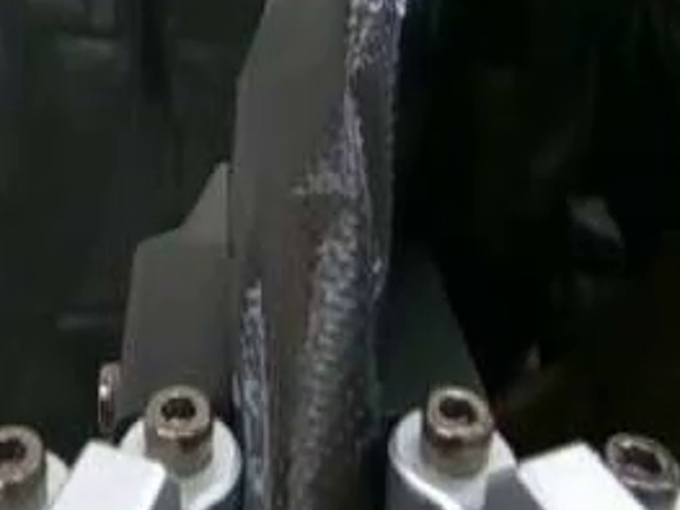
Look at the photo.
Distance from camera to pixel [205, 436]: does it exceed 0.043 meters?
Yes
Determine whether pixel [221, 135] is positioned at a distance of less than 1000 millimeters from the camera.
Yes
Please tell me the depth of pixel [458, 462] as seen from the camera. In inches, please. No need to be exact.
4 inches
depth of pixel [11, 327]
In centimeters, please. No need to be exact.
41 centimeters
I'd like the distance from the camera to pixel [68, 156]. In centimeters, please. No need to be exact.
43 centimeters
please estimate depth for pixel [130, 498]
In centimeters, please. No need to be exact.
8 centimeters
